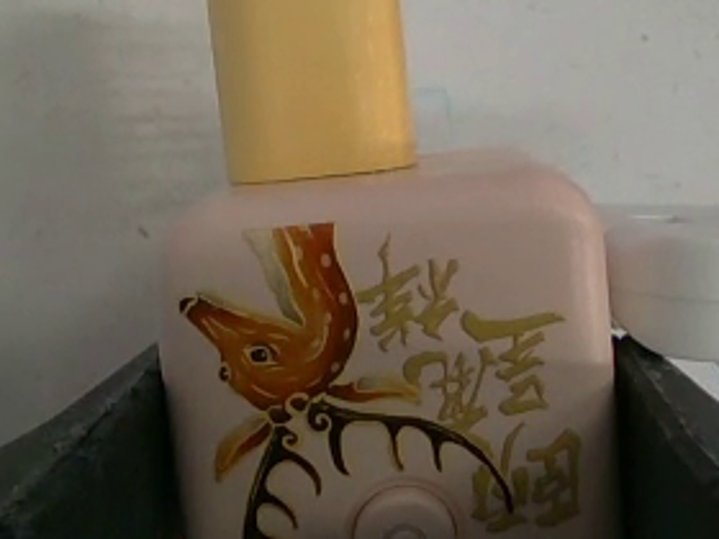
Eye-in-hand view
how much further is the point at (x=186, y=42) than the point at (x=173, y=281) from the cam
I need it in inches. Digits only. 3.3
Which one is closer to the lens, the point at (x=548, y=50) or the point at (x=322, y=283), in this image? point at (x=322, y=283)
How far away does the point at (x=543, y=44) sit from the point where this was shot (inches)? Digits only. 10.9
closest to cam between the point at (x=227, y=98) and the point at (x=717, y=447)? point at (x=717, y=447)
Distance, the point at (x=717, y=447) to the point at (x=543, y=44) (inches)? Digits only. 7.8
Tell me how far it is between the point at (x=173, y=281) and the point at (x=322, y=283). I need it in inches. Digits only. 0.7
